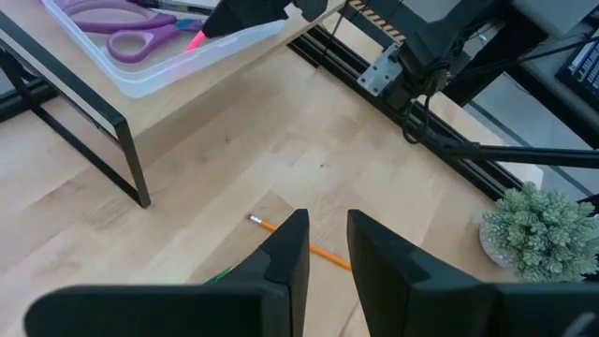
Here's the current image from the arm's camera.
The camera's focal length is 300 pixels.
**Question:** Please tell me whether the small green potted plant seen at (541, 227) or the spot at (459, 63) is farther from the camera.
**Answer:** I'd go with the spot at (459, 63).

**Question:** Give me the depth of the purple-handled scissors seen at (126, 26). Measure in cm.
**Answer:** The camera is 29.1 centimetres from the purple-handled scissors seen at (126, 26).

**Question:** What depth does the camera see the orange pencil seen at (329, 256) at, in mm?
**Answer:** Maybe 417 millimetres.

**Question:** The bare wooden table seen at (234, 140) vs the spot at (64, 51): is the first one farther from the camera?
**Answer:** Yep

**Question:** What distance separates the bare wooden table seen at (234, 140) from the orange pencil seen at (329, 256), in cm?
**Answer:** 22.0 centimetres or so.

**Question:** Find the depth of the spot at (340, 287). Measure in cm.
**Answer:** Around 40.4 centimetres.

